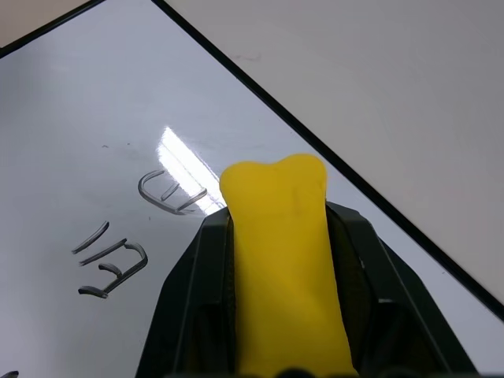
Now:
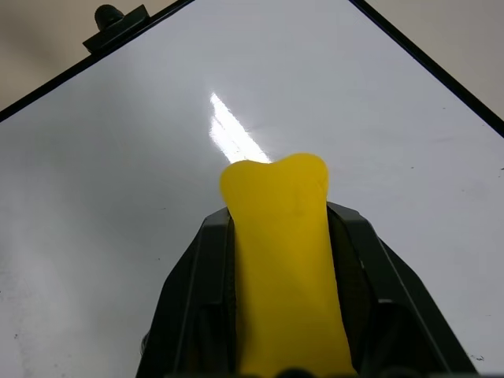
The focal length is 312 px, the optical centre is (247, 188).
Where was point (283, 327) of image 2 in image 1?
moved
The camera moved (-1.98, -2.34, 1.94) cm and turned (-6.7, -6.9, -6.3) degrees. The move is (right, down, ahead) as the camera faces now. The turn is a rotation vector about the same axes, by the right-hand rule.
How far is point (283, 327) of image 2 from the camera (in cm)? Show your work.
Match in image 1: it moved, so can't triangulate
Depth by eye ≈ 7.4 cm
